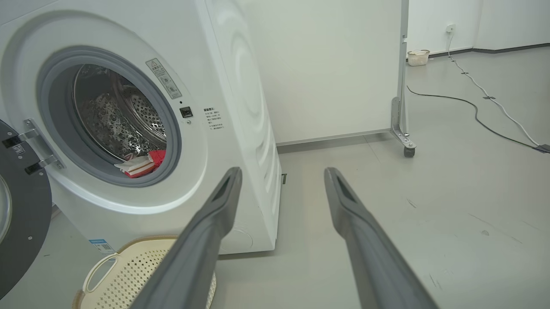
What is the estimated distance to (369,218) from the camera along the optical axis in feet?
0.248

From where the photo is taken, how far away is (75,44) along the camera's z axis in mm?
342

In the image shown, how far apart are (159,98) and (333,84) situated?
0.689 metres

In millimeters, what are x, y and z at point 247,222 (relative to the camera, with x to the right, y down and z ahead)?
(-68, 172, 513)

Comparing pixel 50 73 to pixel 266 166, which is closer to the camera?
pixel 50 73

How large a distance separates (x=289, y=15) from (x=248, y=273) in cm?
84.5

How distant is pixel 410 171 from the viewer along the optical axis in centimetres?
77.5

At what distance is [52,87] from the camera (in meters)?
0.389

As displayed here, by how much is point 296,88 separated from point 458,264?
0.754m

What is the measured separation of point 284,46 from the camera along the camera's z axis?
2.640 ft

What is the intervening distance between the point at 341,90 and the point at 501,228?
0.660m

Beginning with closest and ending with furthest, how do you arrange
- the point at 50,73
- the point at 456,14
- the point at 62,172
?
the point at 50,73 → the point at 62,172 → the point at 456,14

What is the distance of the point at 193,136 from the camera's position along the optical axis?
0.422 meters

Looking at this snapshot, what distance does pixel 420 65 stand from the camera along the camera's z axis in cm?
207.5

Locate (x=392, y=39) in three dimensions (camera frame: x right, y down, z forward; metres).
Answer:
(0.433, -0.418, 0.765)

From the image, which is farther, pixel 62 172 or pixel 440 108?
pixel 440 108

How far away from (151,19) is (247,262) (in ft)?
1.907

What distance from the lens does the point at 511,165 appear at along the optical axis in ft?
2.256

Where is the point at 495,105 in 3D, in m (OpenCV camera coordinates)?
(1.164, -0.249, 1.067)

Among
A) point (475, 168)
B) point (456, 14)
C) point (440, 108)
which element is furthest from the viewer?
point (456, 14)

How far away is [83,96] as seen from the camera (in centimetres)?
50.2

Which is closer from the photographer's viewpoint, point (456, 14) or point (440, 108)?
point (440, 108)

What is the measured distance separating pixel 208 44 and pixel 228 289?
0.547m
